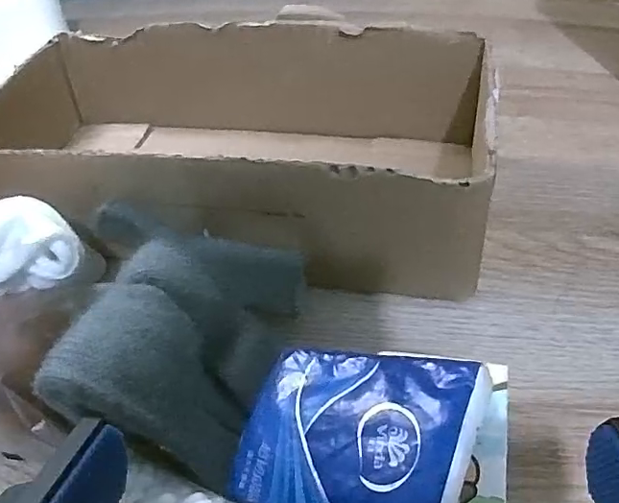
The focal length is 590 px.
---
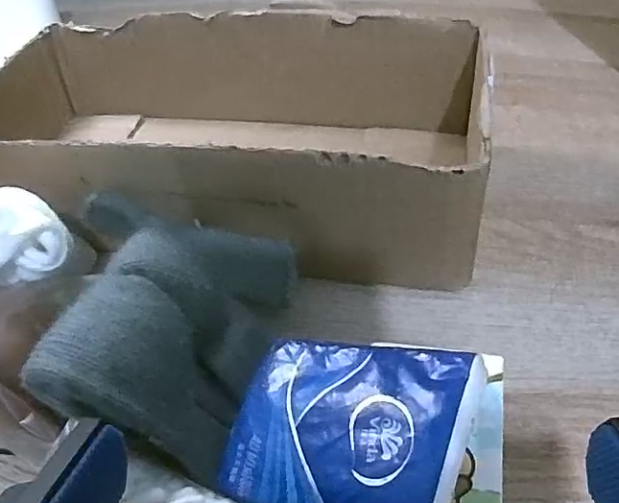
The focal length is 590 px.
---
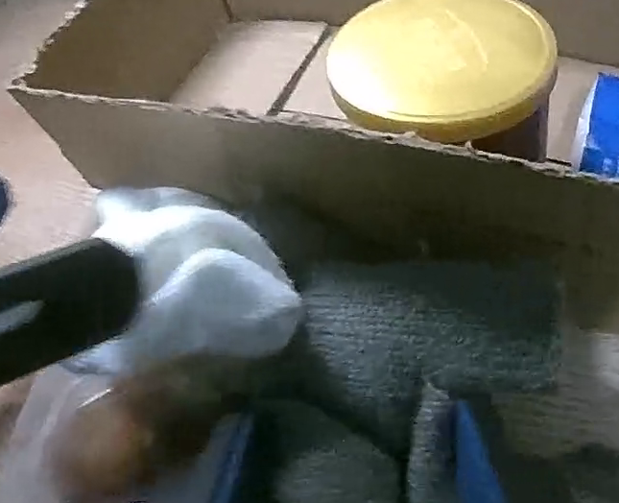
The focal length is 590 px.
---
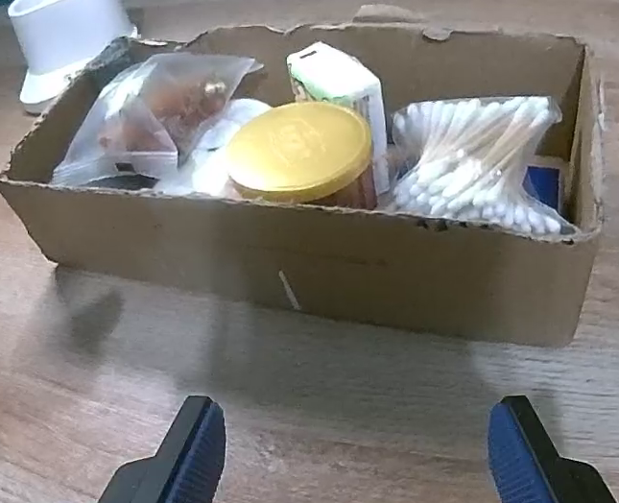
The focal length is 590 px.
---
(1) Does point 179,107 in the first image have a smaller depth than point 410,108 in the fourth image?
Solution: No.
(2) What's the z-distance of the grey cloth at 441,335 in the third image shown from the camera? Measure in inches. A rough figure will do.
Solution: About 5 inches.
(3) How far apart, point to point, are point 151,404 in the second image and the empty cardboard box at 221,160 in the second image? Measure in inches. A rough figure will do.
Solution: About 4 inches.
